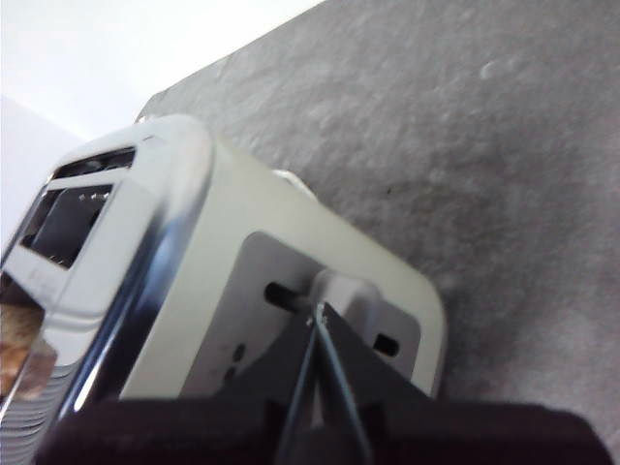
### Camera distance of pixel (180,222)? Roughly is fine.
About 13 cm.

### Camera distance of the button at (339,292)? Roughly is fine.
About 15 cm.

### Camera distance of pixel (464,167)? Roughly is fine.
About 30 cm.

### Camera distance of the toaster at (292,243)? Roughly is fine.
About 16 cm.

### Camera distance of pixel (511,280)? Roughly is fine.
About 24 cm.

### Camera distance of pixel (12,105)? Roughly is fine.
About 99 cm.

